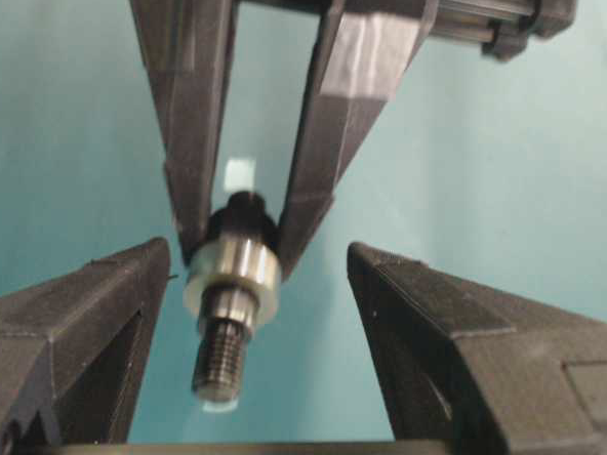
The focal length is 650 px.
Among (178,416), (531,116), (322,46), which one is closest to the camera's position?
(322,46)

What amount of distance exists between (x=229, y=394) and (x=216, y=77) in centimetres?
5.4

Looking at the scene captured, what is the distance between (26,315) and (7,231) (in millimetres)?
151

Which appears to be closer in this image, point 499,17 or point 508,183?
point 499,17

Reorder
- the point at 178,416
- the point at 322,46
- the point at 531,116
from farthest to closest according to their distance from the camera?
the point at 531,116 > the point at 178,416 > the point at 322,46

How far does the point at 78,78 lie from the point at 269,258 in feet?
0.53

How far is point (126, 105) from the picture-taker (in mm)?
244

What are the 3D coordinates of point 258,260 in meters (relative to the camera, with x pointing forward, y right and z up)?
(0.115, -0.008, -0.006)

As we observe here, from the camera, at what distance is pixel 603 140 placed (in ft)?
0.94

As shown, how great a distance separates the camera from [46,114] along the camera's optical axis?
0.24 metres

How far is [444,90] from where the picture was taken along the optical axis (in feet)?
0.91

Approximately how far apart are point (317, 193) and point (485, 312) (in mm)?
38

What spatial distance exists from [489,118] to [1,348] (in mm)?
239

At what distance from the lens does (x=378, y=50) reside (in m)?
0.11

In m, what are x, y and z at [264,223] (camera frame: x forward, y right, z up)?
(0.124, -0.007, 0.001)

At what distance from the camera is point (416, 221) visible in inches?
9.98

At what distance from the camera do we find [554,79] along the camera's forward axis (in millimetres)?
291

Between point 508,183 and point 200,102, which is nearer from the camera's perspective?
point 200,102

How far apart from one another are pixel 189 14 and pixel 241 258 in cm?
4.1

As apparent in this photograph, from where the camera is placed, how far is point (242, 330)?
107mm

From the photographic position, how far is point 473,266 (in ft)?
0.83

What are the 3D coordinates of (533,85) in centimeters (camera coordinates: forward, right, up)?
(28.8, 10.1, 6.2)
